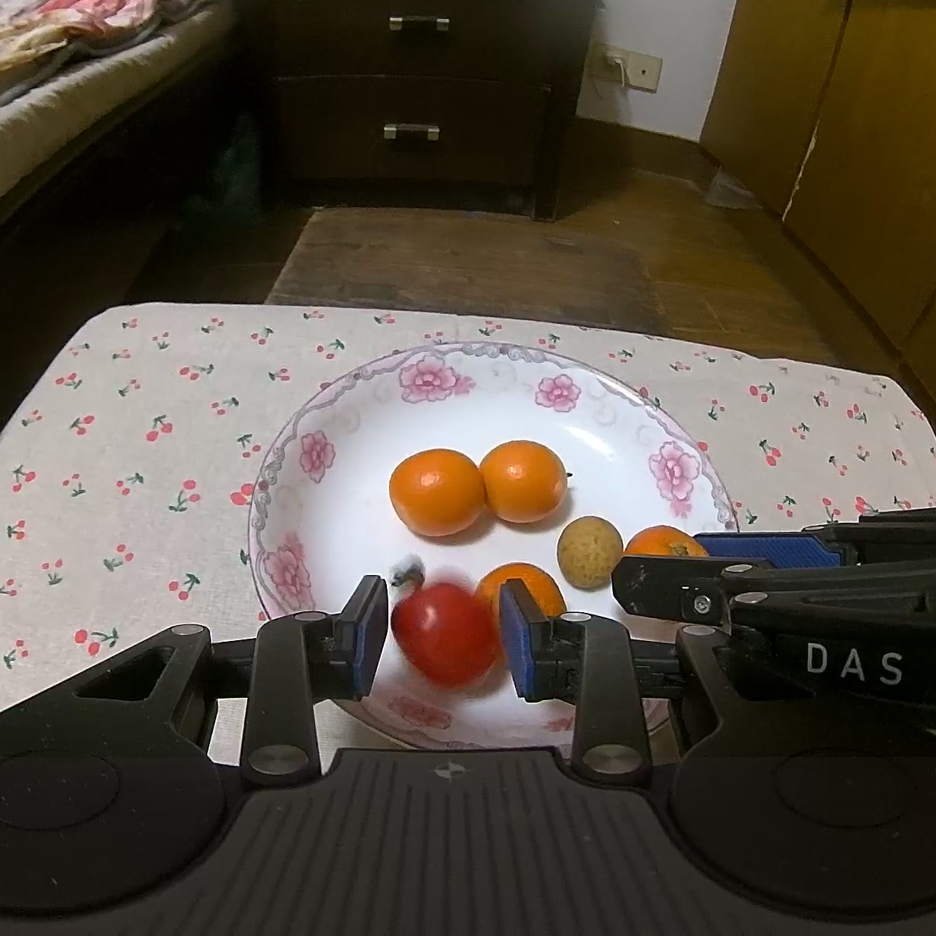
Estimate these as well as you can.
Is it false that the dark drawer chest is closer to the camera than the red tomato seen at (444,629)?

Yes

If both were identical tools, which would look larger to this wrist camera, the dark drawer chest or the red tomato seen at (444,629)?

The red tomato

